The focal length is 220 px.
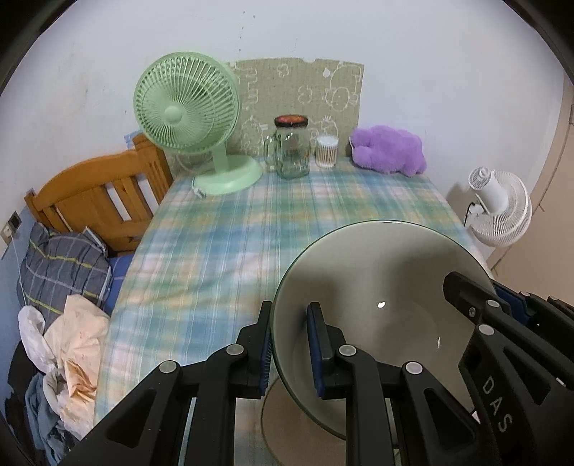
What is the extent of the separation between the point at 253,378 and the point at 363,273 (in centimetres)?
10.2

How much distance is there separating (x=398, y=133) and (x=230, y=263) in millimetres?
522

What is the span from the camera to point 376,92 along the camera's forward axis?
0.44 meters

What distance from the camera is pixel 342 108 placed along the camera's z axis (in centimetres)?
48.0

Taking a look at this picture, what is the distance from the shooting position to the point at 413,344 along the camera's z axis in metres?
0.13

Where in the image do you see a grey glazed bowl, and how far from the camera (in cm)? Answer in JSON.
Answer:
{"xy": [377, 286], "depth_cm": 14.4}

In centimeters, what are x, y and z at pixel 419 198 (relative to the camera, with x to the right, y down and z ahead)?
(31.3, -12.4, 45.6)

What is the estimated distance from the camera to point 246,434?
0.18m

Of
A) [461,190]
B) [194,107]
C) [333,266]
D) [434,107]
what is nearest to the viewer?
[333,266]

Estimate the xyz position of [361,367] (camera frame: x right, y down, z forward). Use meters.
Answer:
(0.025, 0.041, 0.066)

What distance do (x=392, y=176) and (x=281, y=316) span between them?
1.803 ft

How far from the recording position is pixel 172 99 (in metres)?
0.26

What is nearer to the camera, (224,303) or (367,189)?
(224,303)

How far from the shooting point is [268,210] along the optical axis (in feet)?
1.39

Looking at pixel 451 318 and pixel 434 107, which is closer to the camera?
pixel 451 318

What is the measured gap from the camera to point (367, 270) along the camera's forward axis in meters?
0.14

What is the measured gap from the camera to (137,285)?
30.9 cm

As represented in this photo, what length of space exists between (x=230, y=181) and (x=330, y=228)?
246mm
